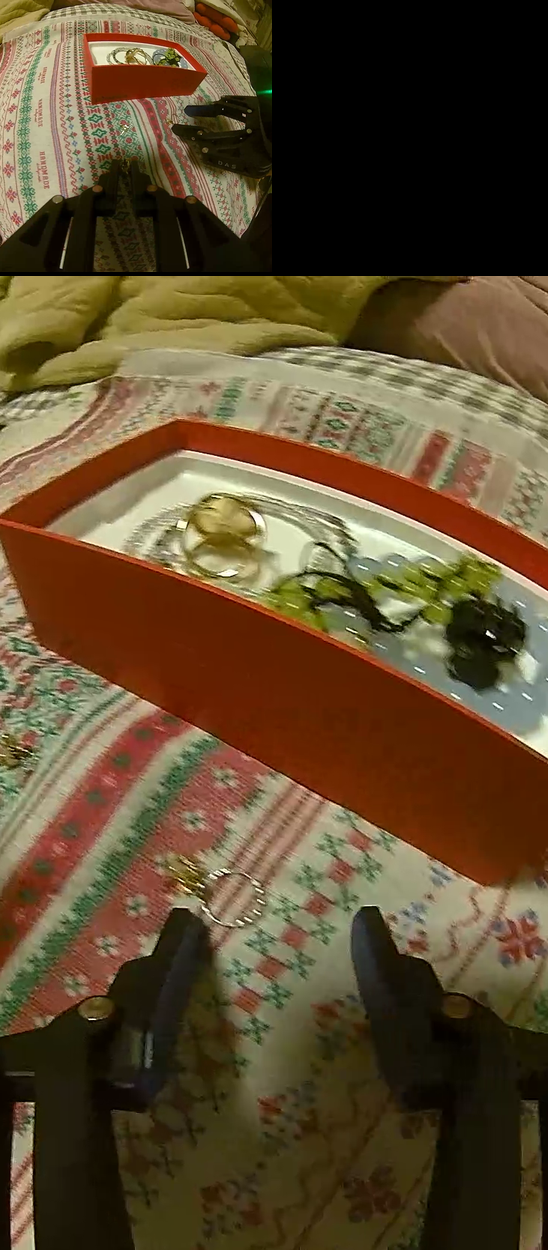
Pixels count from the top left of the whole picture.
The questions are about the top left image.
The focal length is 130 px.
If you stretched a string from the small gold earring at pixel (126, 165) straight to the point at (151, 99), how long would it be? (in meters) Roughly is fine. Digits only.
0.10
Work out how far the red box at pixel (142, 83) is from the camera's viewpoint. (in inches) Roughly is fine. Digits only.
6
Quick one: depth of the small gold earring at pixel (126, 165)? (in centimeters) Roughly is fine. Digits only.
13
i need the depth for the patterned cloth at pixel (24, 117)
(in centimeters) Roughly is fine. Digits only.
11
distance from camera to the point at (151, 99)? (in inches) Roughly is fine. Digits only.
7
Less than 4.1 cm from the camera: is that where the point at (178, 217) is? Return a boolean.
False
